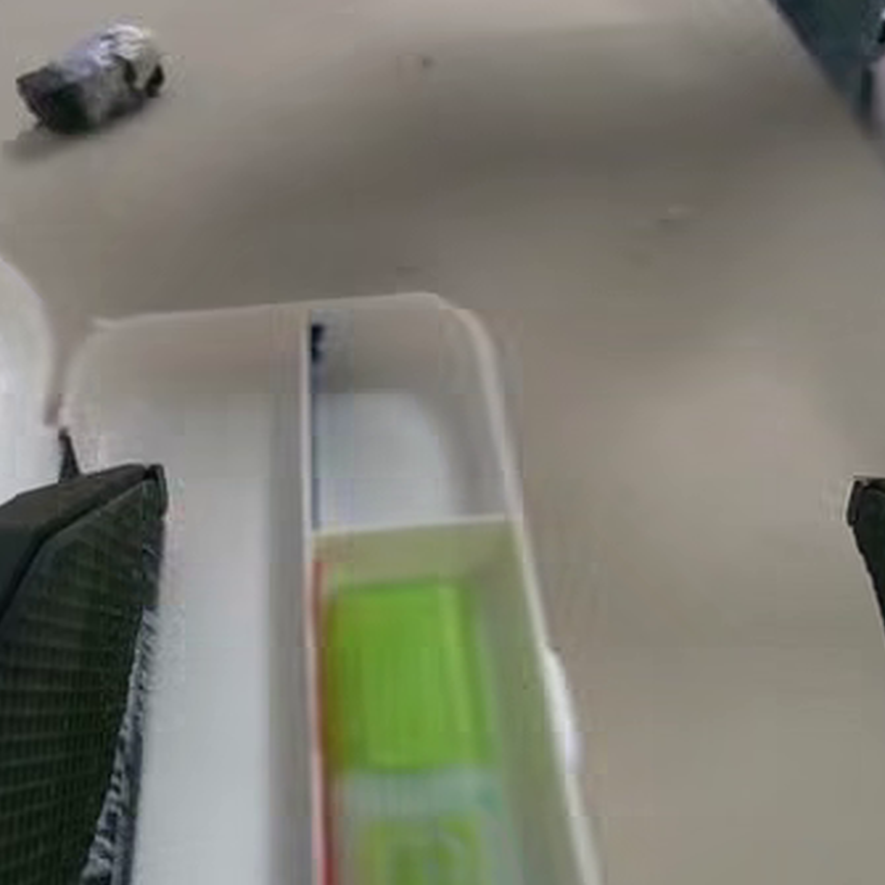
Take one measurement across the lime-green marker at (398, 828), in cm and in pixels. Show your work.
Physical size: about 2.6 cm
Edge pixels: (334, 832), (508, 823)
Size in pixels = sqrt((508 - 334)^2 + (832 - 823)^2) = 174 px
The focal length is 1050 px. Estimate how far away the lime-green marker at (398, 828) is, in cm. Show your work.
Distance = focal length * physical size / size in pixels = 1050 * 2.6 / 174 = 15.7 cm
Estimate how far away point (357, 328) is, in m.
0.23
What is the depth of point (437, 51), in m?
0.31
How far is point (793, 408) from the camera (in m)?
0.21
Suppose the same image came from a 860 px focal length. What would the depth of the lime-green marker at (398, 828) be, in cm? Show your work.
Distance = focal length * physical size / size in pixels = 860 * 2.6 / 174 = 12.9 cm
